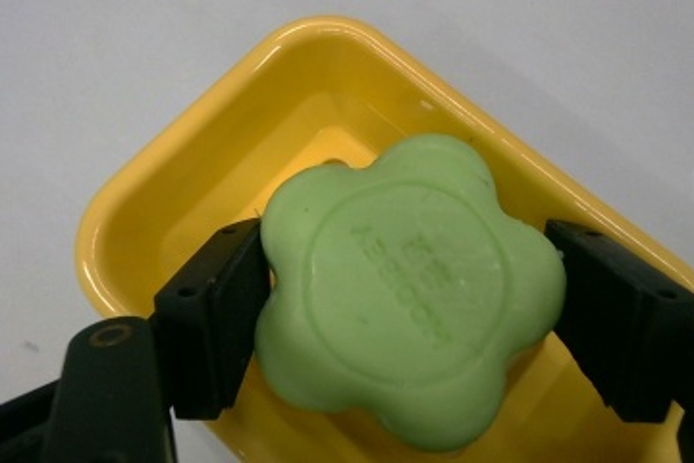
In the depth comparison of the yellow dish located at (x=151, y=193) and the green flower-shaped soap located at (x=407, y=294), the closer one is the green flower-shaped soap.
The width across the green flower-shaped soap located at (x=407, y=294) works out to two inches.
